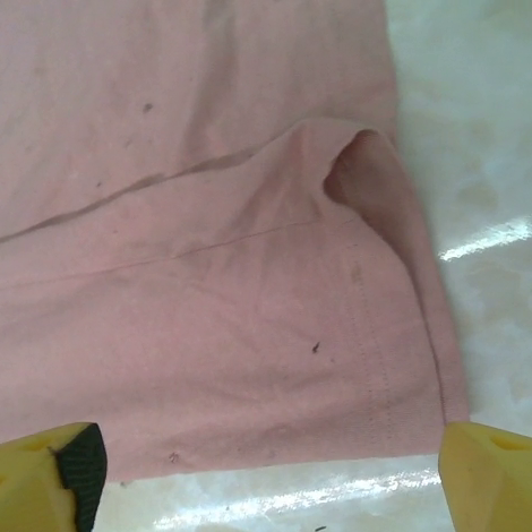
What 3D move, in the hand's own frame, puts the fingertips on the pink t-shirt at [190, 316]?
left by 1.4in; down by 1.2in; forward by 4.0in

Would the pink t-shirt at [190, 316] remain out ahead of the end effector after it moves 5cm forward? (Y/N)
Y

